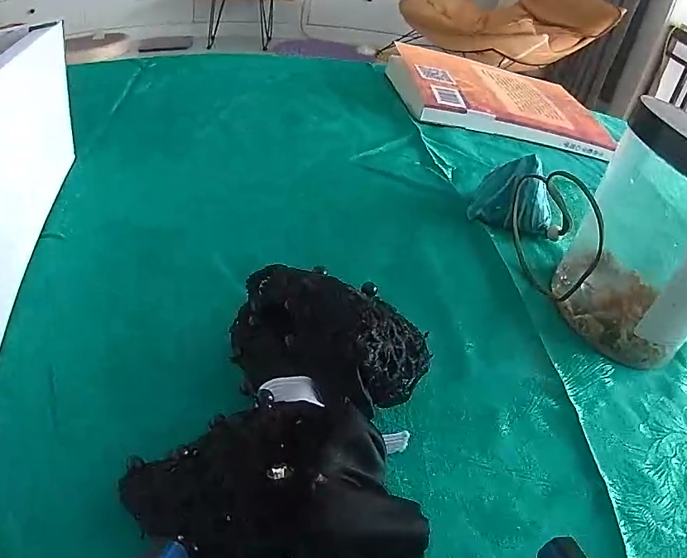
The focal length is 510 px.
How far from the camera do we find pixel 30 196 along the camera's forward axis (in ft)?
0.740

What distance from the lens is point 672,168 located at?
0.582ft

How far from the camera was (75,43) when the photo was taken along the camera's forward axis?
217.7 cm

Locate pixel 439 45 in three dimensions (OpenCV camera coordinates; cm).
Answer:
(35.0, -92.3, 181.5)

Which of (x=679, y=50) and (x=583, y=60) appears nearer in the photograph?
(x=679, y=50)

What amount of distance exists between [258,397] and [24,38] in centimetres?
23.8

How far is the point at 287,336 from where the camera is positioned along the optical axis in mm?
161

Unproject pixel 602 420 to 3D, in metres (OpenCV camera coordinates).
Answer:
(0.114, 0.057, 0.197)

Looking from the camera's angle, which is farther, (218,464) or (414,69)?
(414,69)

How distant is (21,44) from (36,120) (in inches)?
1.76

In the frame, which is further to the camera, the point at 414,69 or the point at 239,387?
the point at 414,69

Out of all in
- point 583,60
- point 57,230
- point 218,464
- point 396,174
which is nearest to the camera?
point 218,464

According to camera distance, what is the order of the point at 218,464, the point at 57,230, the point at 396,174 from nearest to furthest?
the point at 218,464 < the point at 57,230 < the point at 396,174

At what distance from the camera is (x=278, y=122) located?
37.1 cm

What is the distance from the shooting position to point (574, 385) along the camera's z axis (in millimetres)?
208

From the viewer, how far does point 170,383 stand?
0.592ft

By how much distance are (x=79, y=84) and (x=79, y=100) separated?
2.10 inches

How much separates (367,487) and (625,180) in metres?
0.179

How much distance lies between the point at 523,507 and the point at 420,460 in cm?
4.2

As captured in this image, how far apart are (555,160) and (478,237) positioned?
0.182 meters

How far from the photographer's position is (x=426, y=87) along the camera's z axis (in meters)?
0.420

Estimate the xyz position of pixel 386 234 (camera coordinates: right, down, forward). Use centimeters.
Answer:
(2.3, -2.4, 27.3)

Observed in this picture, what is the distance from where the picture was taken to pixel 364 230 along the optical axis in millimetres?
273
